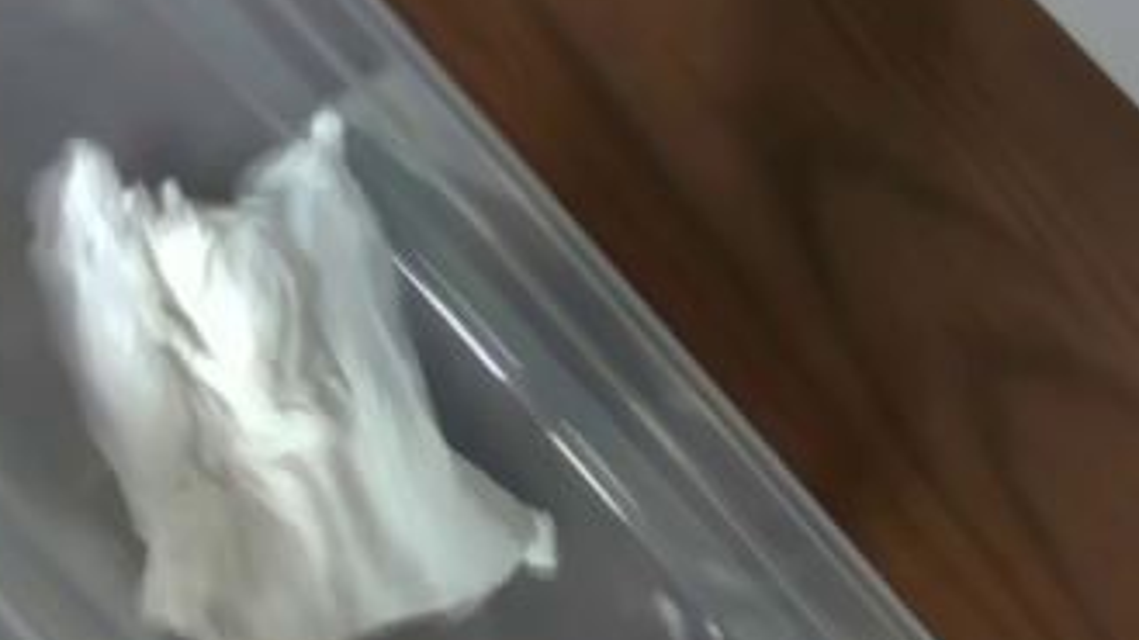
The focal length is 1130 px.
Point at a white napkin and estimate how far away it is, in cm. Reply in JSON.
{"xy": [327, 531], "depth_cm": 27.6}
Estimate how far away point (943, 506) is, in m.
0.332
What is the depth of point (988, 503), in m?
0.334
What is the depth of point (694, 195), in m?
0.333
